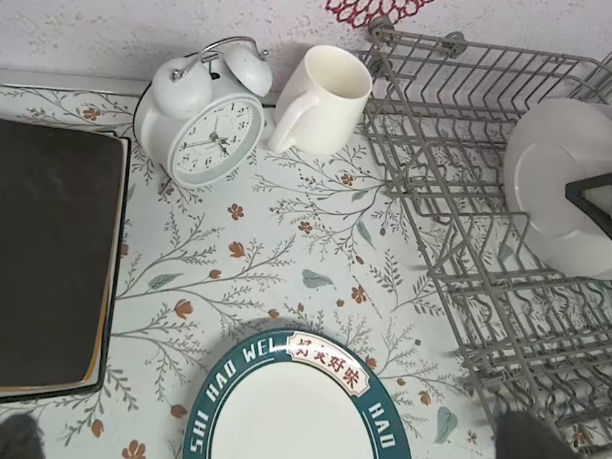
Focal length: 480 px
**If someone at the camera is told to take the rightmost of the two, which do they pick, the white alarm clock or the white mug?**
The white mug

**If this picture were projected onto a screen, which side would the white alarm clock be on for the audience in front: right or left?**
Left

